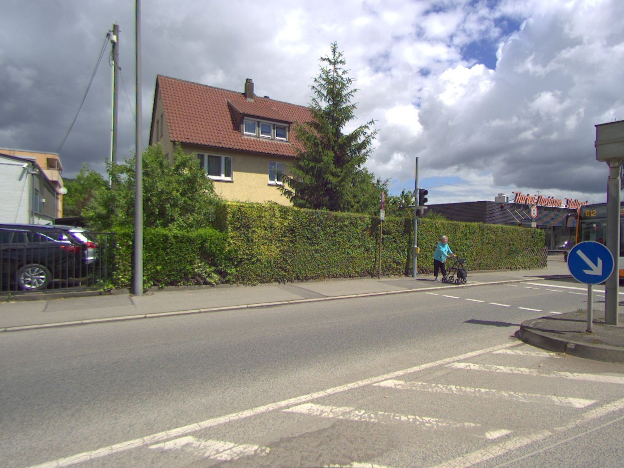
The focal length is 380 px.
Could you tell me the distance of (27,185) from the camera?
2526 centimetres

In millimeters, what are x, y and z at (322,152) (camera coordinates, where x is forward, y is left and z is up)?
(16014, -446, 3256)

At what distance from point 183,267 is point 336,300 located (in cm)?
399

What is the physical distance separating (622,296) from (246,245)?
10000mm

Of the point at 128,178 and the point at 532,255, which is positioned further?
the point at 532,255

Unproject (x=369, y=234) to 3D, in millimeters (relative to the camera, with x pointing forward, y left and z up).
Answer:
(13032, -1972, -12)

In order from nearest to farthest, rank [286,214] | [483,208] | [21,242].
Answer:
[21,242] → [286,214] → [483,208]

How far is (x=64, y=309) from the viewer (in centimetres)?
752

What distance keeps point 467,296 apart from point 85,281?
973 cm

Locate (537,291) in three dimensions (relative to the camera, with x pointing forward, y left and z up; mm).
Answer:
(10262, -6223, -1541)

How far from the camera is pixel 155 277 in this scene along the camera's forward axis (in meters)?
9.60

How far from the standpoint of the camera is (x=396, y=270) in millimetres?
13789

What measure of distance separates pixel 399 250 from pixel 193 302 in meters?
7.95

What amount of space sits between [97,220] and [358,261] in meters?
7.61

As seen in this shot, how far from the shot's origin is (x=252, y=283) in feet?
35.5

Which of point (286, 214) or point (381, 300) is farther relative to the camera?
point (286, 214)

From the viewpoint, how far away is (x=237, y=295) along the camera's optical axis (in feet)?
29.5

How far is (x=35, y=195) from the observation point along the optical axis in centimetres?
2829

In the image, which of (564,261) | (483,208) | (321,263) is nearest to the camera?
(564,261)

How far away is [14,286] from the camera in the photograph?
9.19 m

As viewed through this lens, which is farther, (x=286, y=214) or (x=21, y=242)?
(x=286, y=214)

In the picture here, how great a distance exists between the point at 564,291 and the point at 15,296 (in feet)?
43.5

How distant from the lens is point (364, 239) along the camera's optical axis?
42.5ft
